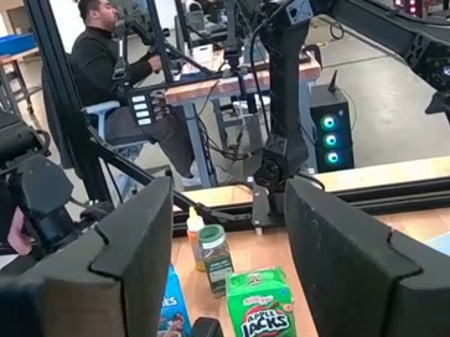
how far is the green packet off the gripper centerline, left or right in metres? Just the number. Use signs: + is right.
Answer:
+0.063
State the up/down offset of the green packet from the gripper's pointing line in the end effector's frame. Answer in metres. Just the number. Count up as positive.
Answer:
-0.287
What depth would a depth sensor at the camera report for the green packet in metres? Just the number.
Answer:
0.467
